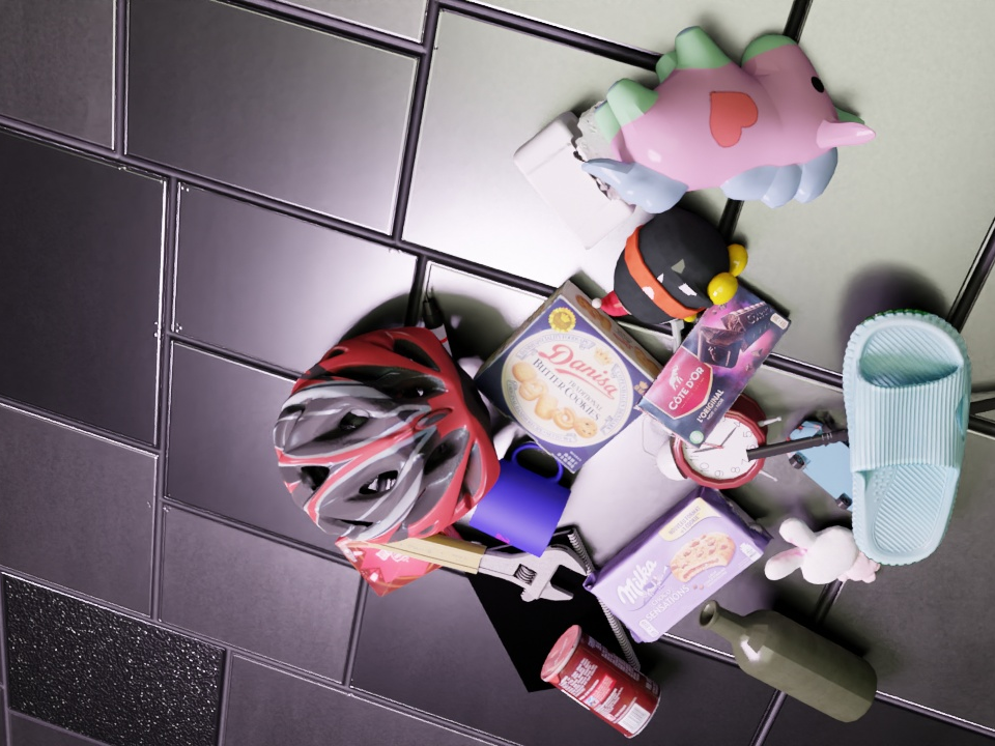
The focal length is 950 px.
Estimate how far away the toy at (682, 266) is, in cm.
86.4
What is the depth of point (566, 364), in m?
0.935
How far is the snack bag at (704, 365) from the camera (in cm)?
89.9
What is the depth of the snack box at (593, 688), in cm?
107.9
